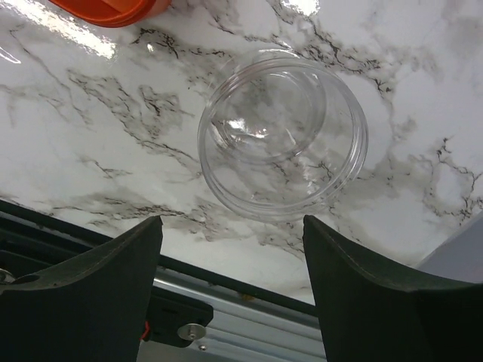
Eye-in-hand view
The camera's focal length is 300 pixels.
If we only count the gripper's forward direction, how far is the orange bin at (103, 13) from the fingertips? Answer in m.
~0.039m
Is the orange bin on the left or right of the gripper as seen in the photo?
left
